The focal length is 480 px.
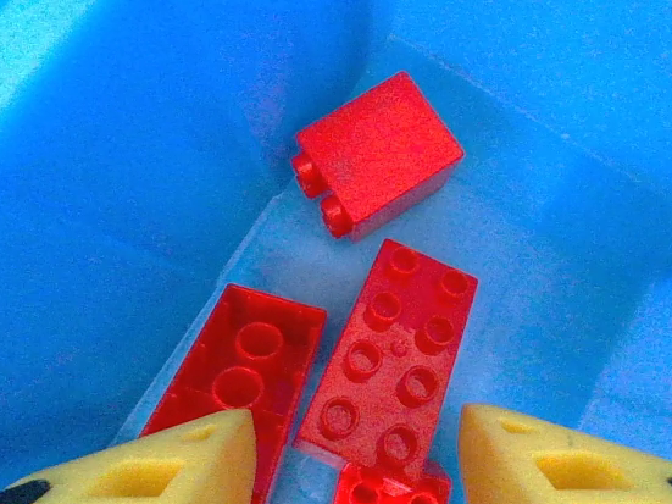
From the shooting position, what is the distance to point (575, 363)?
155 mm

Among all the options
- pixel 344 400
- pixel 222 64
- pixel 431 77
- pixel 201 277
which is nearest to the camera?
pixel 222 64

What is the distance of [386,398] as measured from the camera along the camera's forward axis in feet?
0.405

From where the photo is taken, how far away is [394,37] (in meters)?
0.174

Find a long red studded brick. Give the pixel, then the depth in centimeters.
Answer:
(389,360), 12.6 centimeters

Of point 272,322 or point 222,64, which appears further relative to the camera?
point 272,322

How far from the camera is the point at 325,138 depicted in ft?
0.449

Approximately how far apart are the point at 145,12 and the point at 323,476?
0.444 feet

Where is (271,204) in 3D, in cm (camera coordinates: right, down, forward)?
(-2.2, -1.6, 16.5)

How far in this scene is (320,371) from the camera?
0.505ft

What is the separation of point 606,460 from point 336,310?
10.1 centimetres

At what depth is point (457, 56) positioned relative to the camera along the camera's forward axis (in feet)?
0.550

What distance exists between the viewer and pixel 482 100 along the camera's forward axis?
0.559 feet

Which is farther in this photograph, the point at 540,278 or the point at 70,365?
the point at 540,278

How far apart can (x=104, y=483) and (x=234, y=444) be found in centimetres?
2.0

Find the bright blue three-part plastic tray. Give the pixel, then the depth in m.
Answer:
(107, 139), 0.078 m

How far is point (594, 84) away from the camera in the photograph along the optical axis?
0.478 feet

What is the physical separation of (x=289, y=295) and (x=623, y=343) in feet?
0.369

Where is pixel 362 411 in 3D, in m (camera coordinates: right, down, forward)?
(0.007, 0.041, 0.122)
